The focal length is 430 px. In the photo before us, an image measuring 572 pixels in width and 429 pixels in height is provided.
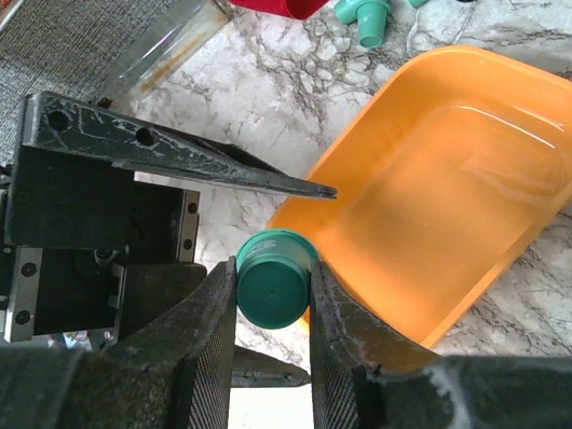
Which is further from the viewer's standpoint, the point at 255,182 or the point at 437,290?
the point at 437,290

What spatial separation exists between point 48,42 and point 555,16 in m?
0.66

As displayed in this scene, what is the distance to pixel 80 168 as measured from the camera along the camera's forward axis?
174mm

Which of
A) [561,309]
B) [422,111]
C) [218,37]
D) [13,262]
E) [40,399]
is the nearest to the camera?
[40,399]

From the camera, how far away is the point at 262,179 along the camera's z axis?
171mm

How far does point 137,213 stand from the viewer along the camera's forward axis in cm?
21.4

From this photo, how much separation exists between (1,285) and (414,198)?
1.002ft

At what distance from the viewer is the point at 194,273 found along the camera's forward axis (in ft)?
0.72

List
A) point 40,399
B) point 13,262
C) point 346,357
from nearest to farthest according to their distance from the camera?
point 40,399, point 346,357, point 13,262

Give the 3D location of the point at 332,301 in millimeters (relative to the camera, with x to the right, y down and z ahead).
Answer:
(11, 21, 103)

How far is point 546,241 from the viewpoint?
309 mm

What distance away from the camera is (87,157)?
0.17m

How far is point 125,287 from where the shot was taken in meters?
0.19

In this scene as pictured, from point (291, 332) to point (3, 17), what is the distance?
52.2 cm

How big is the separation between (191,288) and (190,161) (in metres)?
0.08

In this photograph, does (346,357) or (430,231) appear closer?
(346,357)

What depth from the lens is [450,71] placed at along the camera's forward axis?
0.35 meters

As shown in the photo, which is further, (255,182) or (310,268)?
(255,182)

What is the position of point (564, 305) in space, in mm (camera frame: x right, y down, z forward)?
(191, 62, 289)

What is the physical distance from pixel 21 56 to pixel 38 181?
0.61 meters

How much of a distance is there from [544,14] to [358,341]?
413mm

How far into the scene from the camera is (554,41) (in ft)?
1.18

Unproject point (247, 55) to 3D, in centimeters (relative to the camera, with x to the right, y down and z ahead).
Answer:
(-5.1, -21.0, 56.1)
